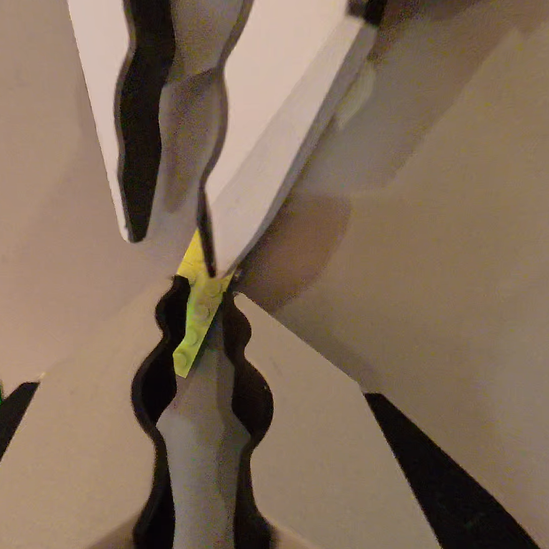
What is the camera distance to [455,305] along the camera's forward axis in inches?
6.70

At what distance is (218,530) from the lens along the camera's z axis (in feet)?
0.482

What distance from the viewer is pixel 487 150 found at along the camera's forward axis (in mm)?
181

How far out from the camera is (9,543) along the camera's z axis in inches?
2.33

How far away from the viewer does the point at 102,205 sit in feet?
0.532

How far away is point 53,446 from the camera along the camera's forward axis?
7.6 cm

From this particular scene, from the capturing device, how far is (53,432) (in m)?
0.079

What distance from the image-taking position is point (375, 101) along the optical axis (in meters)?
0.180
